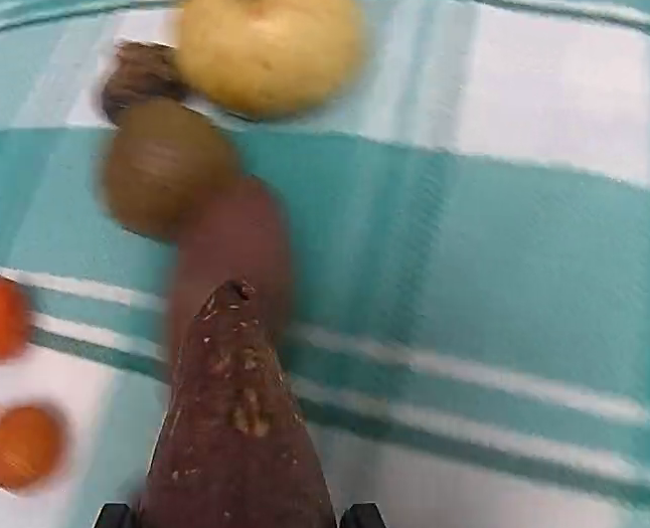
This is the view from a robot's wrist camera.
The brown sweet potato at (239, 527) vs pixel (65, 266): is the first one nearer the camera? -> Yes
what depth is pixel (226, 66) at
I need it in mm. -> About 196 millimeters
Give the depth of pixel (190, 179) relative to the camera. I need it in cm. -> About 18.7 centimeters
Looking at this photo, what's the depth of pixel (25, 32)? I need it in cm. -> About 30.7 centimeters
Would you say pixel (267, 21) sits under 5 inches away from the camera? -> No
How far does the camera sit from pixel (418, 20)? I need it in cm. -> About 23.5 centimeters
